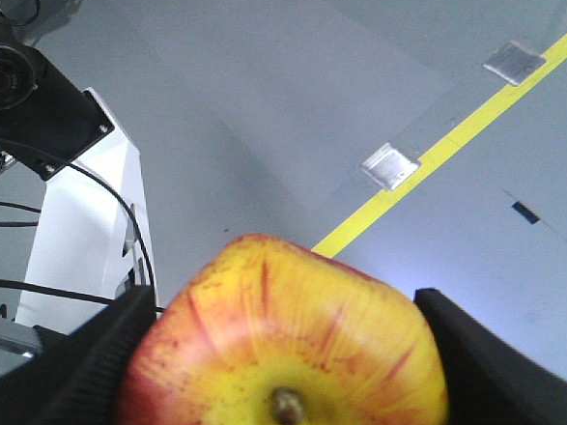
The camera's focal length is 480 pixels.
### Which has the larger depth value, the spot at pixel 557,354 or the spot at pixel 410,34?
the spot at pixel 410,34

### Which has the larger depth value, the spot at pixel 59,379 or the spot at pixel 548,70?
the spot at pixel 548,70

### Which has the larger depth value, the spot at pixel 132,18 or the spot at pixel 428,173?
the spot at pixel 132,18

### What's the spatial distance between the spot at pixel 548,70 and the spot at pixel 59,379? A rough figure will do. Spell it out.
one hundred forty-five centimetres

### the depth at the spot at pixel 203,217? A rough figure will do. Spell it out.
one hundred thirty-three centimetres

